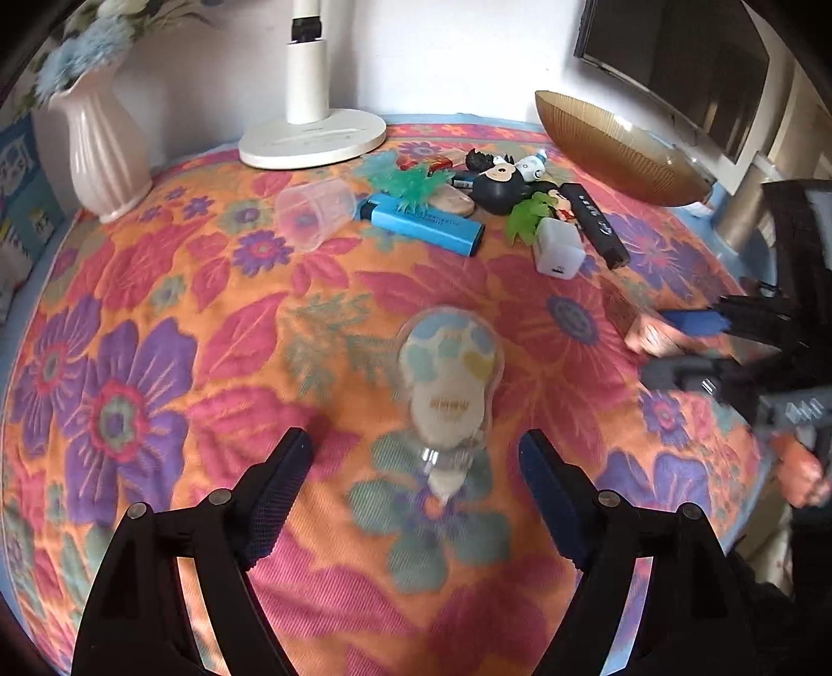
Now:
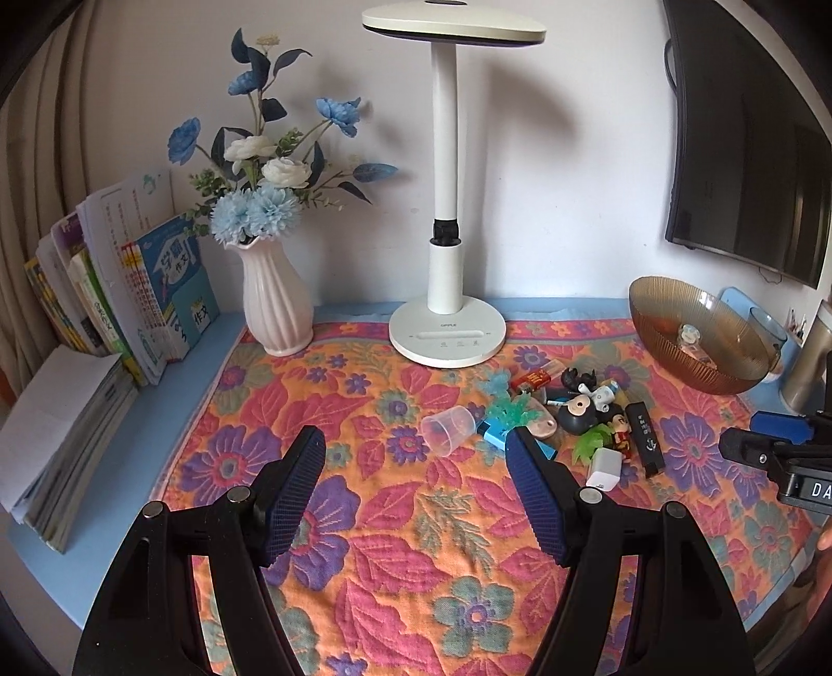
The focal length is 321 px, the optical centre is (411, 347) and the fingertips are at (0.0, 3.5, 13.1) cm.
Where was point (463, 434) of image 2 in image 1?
[339, 217]
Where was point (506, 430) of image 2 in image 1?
[403, 206]
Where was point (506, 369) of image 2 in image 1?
[391, 151]
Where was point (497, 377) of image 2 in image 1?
[381, 157]
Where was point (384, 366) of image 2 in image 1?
[231, 182]
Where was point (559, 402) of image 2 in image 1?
[469, 182]
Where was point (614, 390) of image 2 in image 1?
[544, 160]
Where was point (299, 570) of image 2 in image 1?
[131, 489]
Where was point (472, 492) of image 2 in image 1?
[369, 290]
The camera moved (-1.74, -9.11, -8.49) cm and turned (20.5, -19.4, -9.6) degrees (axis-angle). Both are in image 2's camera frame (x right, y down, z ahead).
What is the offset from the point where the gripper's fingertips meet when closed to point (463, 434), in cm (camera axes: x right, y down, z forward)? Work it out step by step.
Match in image 1: (339, 217)
Lens distortion: too large to triangulate
Estimated depth ≈ 27.2 cm
Right of the camera ≈ 4.5 cm
Down from the camera ≈ 7.7 cm
Offset = (right, down, depth) - fingertips = (4.5, 7.7, 27.2) - (0.0, 3.5, 13.1) = (4.5, 4.2, 14.1) cm
Between the fingers? no
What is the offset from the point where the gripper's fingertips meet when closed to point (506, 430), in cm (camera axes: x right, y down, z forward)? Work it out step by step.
Match in image 1: (403, 206)
Lens distortion: too large to triangulate
Estimated depth ≈ 27.6 cm
Right of the camera ≈ 8.6 cm
Down from the camera ≈ 7.6 cm
Offset = (right, down, depth) - fingertips = (8.6, 7.6, 27.6) - (0.0, 3.5, 13.1) = (8.6, 4.1, 14.5) cm
Between the fingers? no
